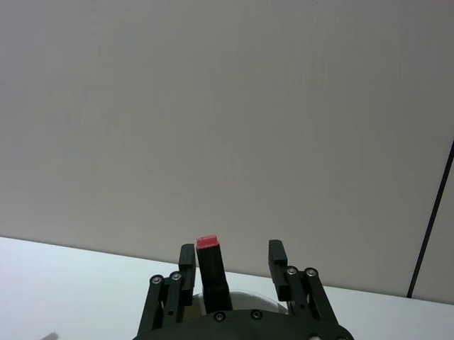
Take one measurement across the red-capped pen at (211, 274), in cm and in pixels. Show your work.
True size ≈ 1.3 cm
Endpoints: (201, 276), (224, 272)
Size in pixels = √((224 − 201)² + (276 − 272)²) = 23 px
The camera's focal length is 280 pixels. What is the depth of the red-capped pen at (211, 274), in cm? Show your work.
Distance from the camera = focal length × true size / size in pixels = 280 × 1.3 / 23 = 15.8 cm
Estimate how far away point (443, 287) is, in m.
0.29
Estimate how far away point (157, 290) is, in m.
0.15
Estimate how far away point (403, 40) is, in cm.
22.4
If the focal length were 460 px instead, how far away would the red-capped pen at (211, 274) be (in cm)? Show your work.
Distance from the camera = focal length × true size / size in pixels = 460 × 1.3 / 23 = 26.0 cm
